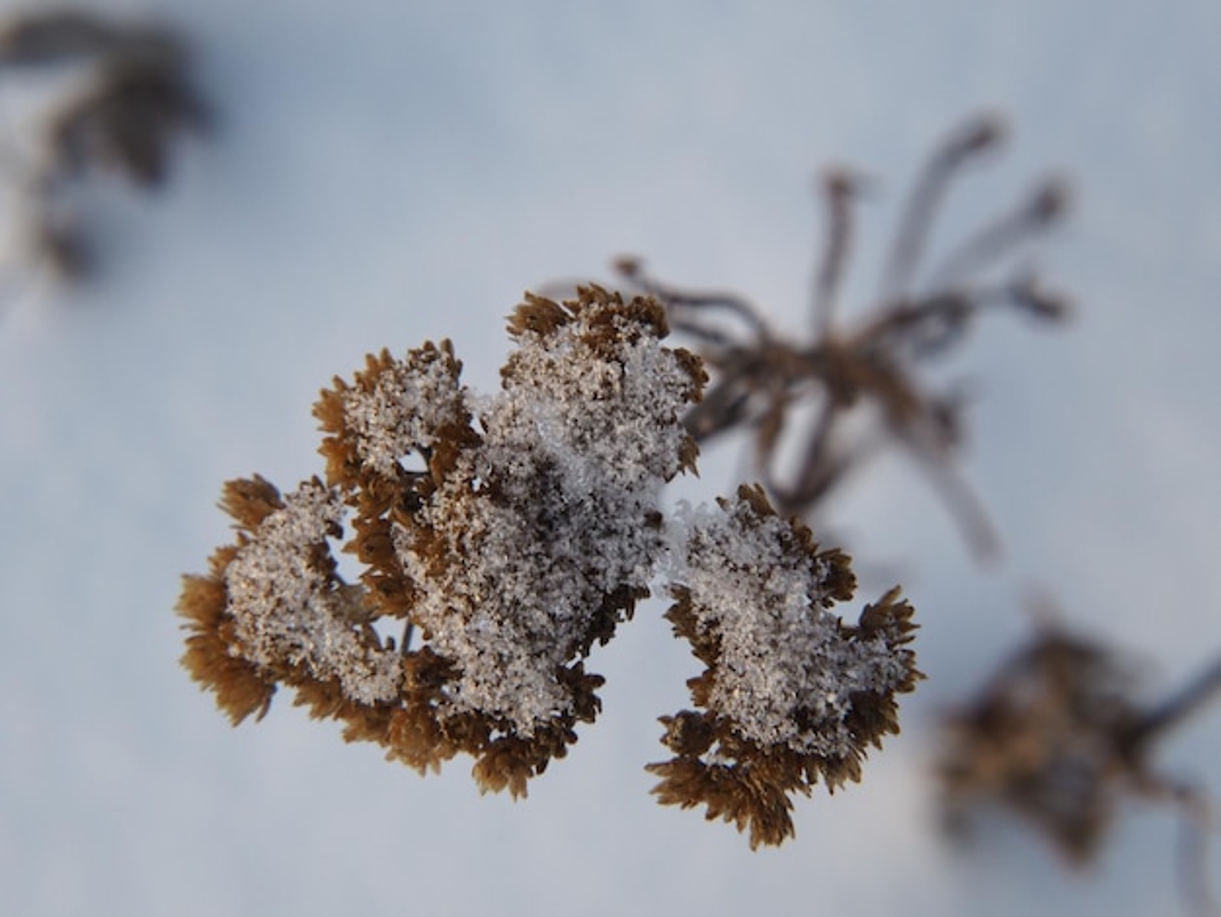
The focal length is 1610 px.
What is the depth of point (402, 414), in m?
0.09
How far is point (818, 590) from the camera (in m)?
0.09
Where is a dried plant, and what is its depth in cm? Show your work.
Position in the image: (543, 574)
Endpoints: (227, 510), (911, 656)
Size in the image = √((911 - 227)² + (656 - 510)²) = 699 px
Actual size ≈ 4.0 cm
Depth = focal length × actual size / size in the image = 1610 × 4.0 / 699 = 9.2 cm
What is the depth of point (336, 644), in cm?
9.3
